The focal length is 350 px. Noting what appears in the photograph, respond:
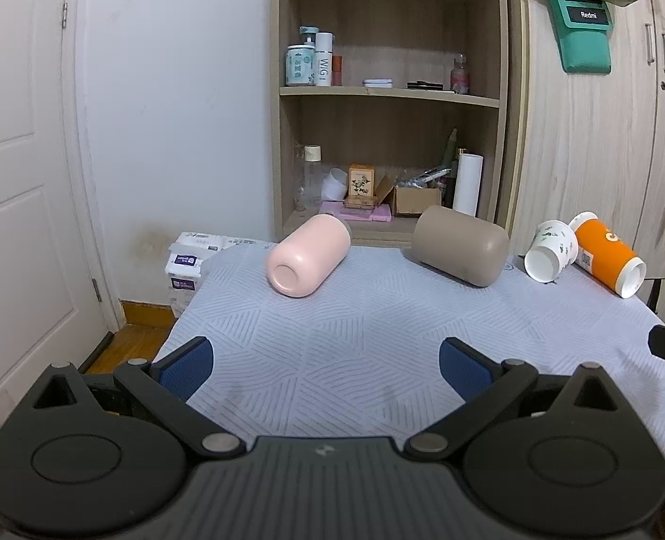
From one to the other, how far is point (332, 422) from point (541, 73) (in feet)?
2.314

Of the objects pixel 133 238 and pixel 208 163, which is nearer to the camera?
pixel 208 163

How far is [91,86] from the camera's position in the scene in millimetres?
962

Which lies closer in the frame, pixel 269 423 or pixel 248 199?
pixel 269 423

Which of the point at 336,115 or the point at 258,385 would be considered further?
the point at 336,115

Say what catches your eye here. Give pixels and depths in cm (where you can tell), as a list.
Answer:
- taupe cup (461, 252): 38.9 cm
- pale patterned cloth (366, 325): 33.6 cm
- orange paper cup (610, 259): 38.5 cm
- pink cup (309, 261): 35.2 cm
- white door (0, 178)

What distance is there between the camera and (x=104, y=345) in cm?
127.9

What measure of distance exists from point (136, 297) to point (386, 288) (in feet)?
4.421

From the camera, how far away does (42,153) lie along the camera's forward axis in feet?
2.803

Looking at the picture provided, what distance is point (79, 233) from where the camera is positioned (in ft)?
3.654

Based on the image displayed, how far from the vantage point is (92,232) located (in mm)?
1171

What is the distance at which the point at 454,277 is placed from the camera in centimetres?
42.6

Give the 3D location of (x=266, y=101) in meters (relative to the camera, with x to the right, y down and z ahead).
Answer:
(-0.203, -0.519, 0.992)

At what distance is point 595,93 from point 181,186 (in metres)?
1.257

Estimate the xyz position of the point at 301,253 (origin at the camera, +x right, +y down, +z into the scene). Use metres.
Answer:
(-0.031, -0.016, 0.353)

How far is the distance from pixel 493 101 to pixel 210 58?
0.853 metres

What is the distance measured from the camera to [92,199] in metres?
1.150

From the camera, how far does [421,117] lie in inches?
35.80
